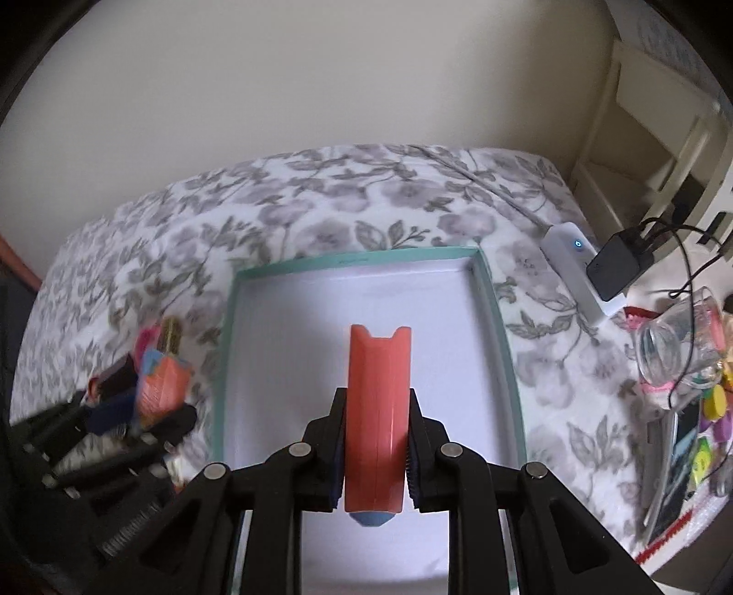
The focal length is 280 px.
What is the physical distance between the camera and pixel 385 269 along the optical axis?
10.22 inches

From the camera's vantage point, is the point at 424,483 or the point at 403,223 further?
the point at 403,223

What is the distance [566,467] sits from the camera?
17.6cm

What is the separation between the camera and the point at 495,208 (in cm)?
29.8

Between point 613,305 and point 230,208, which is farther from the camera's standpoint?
point 230,208

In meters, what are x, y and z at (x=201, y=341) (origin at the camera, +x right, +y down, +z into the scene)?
(-0.174, 0.020, 0.252)

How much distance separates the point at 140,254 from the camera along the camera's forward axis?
0.323 metres

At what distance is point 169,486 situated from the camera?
78 millimetres

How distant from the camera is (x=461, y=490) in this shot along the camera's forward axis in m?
0.059

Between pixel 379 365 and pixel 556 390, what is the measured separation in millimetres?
205

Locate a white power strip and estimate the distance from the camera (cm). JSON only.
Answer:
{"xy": [580, 270], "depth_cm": 22.6}

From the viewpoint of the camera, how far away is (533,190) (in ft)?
1.037

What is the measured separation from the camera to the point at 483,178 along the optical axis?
1.065 ft

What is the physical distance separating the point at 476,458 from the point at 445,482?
0.012 meters

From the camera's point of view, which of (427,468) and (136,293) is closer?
(427,468)

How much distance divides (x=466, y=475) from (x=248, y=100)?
501 mm

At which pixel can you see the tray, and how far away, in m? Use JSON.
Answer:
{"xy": [358, 259], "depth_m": 0.249}

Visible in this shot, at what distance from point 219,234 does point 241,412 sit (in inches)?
9.06

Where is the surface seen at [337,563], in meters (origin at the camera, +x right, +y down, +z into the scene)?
(-0.027, 0.188, 0.159)
